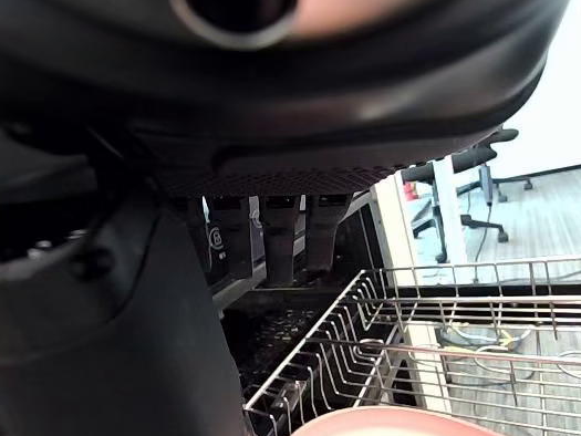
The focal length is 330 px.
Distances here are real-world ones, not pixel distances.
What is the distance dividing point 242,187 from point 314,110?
0.031m

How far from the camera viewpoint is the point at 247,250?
166mm

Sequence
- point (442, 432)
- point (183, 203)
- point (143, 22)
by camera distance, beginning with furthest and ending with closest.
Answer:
1. point (442, 432)
2. point (183, 203)
3. point (143, 22)

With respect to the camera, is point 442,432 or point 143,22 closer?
point 143,22

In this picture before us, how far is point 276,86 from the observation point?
51 millimetres

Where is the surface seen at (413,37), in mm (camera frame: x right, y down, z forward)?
(17, -26, 49)

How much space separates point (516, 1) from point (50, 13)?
6.0 cm

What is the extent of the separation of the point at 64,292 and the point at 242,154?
1.39 inches

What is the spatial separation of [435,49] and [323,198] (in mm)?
90

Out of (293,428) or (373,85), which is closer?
(373,85)

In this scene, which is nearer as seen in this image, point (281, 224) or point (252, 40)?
point (252, 40)

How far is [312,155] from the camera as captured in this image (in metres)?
0.065

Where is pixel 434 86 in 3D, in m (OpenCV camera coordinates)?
(0.023, -0.021, 0.055)

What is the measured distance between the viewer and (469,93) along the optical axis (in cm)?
5.7

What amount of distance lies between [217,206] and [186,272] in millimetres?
80

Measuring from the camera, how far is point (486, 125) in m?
0.063

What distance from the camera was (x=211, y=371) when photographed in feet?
0.209

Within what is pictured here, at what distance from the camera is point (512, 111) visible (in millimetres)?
64

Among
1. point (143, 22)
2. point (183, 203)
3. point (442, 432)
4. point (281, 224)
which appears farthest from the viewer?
point (442, 432)

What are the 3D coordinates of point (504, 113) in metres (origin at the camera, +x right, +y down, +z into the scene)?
(0.038, -0.019, 0.063)

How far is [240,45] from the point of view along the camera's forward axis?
48 mm

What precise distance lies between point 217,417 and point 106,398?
0.077 feet

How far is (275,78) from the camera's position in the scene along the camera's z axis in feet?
0.166
